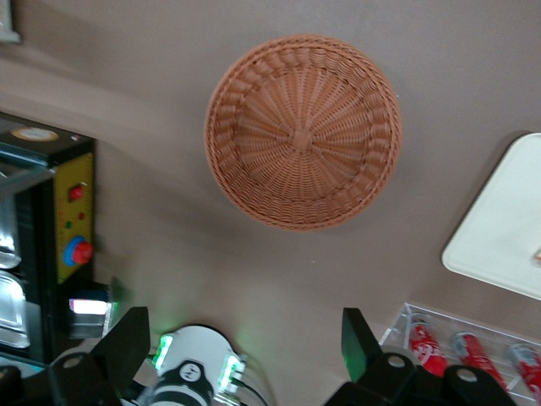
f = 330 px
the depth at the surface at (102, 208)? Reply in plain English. I'd estimate 25.5 inches.
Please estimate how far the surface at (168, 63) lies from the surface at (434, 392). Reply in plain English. Looks like 21.9 inches.
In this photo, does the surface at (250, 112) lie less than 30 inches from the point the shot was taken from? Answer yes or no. Yes.
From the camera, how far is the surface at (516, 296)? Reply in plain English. Its depth is about 24.3 inches.
